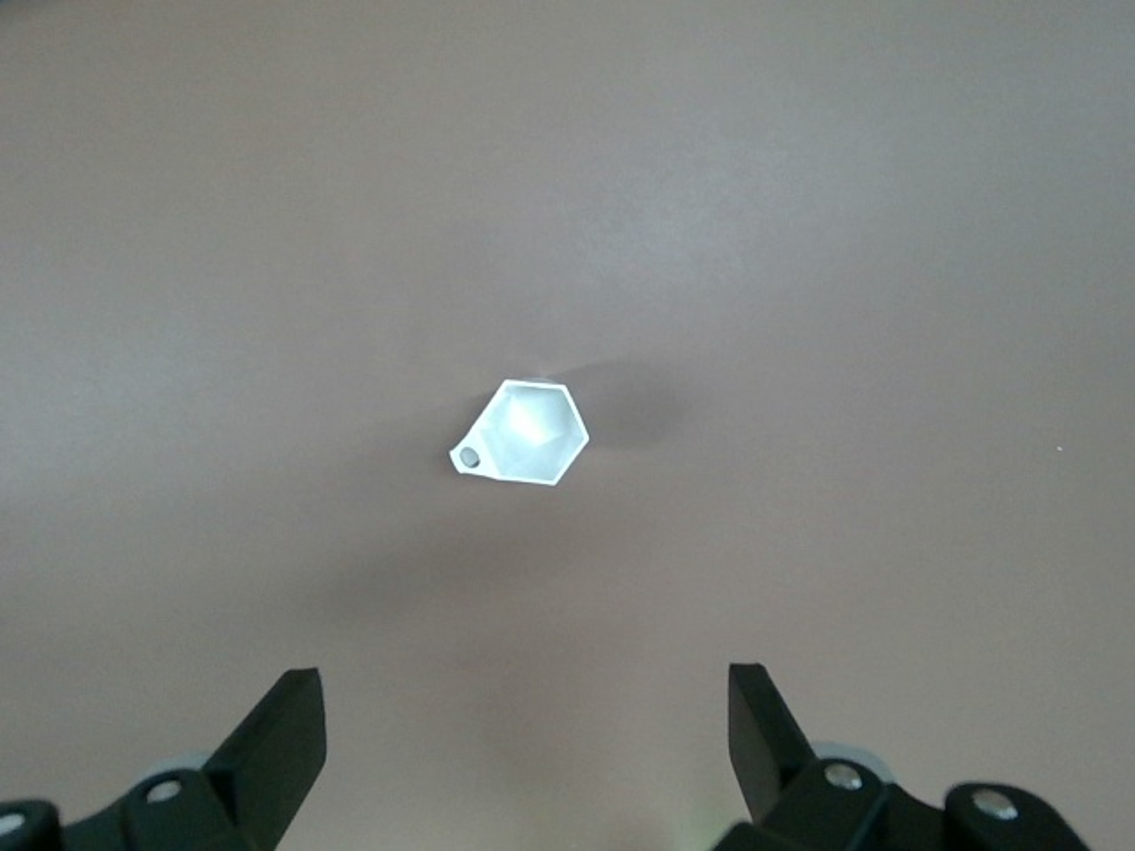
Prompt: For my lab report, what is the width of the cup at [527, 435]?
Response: 10.1 cm

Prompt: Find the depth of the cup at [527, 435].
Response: 60.2 cm

